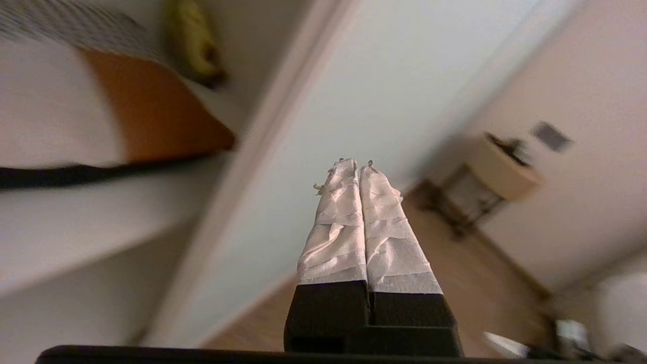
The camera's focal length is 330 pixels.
Let me know the depth of the small green avocado plush @ (194,43). [m] 0.78 m
Distance of the small green avocado plush @ (194,43) relative to the surface at (572,190), in m? 2.31 m
How far off is the surface at (446,255) from whoever took this picture, in m? 2.15 m
Quick one: depth of the surface at (482,123), in m? 2.24 m
does the surface at (31,191) sit further than 0.29 m away from the lens yes
Is the surface at (15,326) farther from the camera than the surface at (572,190), or is it the other way around? the surface at (572,190)
